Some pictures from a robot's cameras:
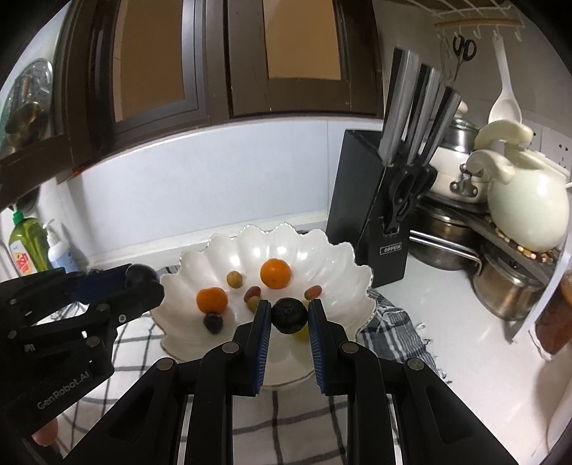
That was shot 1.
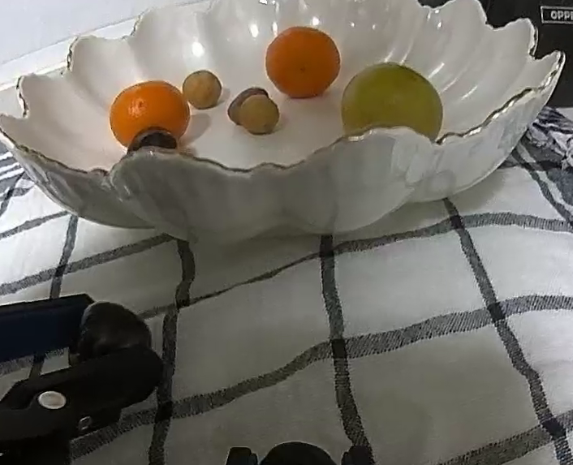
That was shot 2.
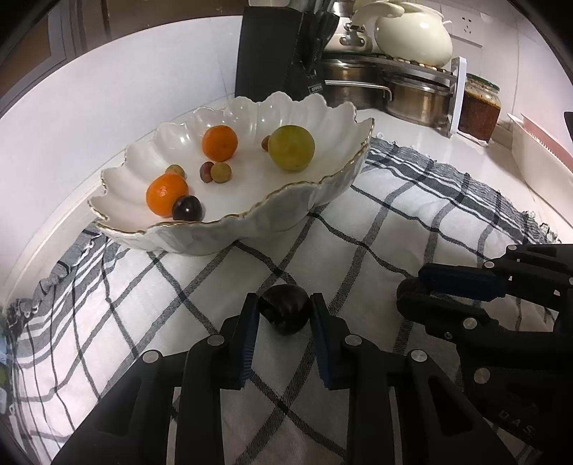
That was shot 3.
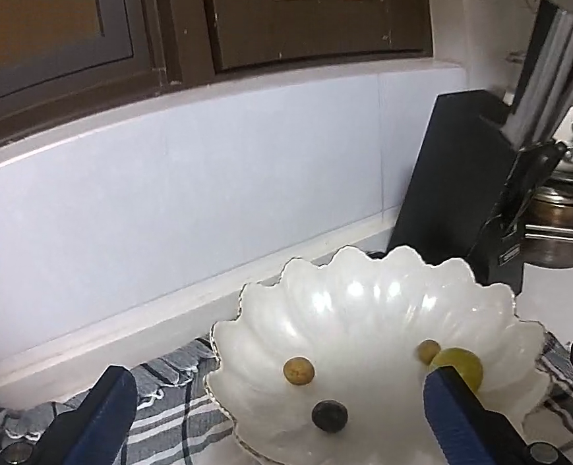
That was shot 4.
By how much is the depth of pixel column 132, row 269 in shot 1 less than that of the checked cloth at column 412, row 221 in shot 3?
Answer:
48 mm.
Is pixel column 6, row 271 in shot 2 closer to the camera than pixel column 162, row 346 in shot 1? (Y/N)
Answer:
N.
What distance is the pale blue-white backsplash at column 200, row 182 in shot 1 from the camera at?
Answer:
367 mm.
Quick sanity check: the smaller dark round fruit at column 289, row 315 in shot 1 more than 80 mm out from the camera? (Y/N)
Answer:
Y.
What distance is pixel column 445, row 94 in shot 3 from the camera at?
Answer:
267 mm.
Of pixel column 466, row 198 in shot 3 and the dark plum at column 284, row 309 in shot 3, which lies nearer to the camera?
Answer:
The dark plum at column 284, row 309 in shot 3.
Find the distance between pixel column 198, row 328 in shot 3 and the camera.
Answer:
134 mm.
